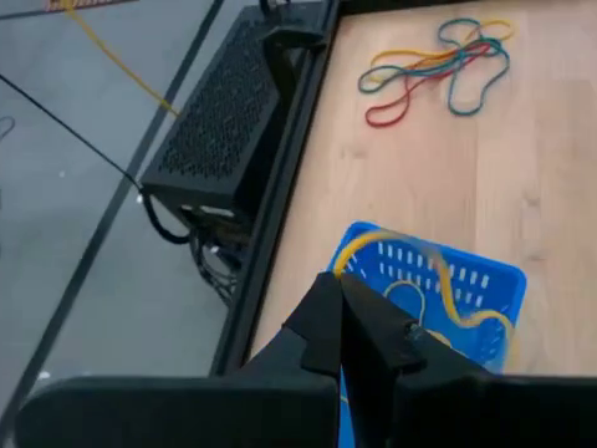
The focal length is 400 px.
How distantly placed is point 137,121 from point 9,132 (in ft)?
2.830

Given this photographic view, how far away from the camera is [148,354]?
4.215 ft

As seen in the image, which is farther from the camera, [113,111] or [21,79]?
[21,79]

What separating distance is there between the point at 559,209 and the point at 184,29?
7.828 feet

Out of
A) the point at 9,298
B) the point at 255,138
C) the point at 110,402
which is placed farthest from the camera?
the point at 9,298

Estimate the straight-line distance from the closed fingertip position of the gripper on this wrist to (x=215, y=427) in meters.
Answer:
0.076

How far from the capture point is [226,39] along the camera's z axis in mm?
1035

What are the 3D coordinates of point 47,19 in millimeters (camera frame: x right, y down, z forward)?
(-1762, -1439, 2843)

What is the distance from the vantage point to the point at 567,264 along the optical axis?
27.9 centimetres

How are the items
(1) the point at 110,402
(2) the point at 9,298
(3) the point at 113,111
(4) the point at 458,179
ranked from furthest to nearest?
(3) the point at 113,111, (2) the point at 9,298, (4) the point at 458,179, (1) the point at 110,402

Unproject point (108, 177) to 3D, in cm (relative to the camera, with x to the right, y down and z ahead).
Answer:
(-83.9, -20.7, 179.1)

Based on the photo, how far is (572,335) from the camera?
25.6cm

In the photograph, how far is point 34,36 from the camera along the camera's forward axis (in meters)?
2.759

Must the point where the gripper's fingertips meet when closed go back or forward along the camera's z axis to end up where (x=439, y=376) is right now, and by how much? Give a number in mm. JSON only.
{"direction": "back", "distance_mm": 54}

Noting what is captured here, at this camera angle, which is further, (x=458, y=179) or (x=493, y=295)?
(x=458, y=179)

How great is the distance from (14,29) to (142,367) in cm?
292.0

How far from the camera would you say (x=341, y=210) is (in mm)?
353

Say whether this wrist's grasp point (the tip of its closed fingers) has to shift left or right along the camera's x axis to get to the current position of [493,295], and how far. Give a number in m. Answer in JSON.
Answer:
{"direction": "right", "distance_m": 0.112}

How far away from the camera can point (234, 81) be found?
36.85 inches

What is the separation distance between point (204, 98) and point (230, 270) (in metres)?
0.416

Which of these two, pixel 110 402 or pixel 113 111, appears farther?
pixel 113 111

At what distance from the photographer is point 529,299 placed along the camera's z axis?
27.4 centimetres

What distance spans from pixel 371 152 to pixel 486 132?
102mm

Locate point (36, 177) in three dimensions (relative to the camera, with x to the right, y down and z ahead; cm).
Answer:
(-125.9, -22.5, 194.2)

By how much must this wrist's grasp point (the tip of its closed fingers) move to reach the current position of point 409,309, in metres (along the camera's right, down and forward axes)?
(0.069, 0.042, 0.181)

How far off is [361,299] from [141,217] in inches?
64.97

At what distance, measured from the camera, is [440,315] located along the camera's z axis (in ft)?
0.924
